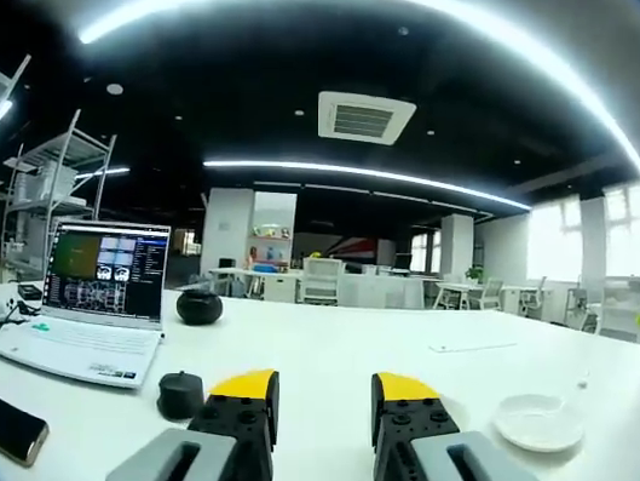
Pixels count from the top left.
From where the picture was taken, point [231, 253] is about 525.3 cm away.
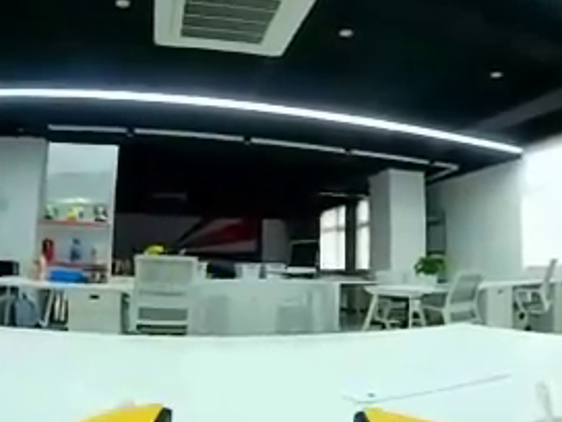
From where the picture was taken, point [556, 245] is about 442.8 cm away.
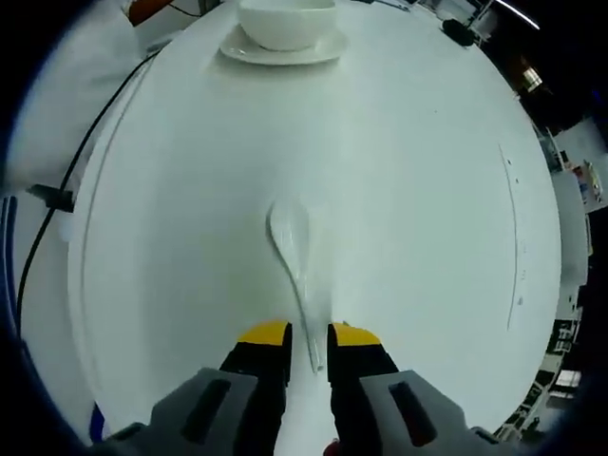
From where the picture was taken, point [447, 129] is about 18.4 cm away.
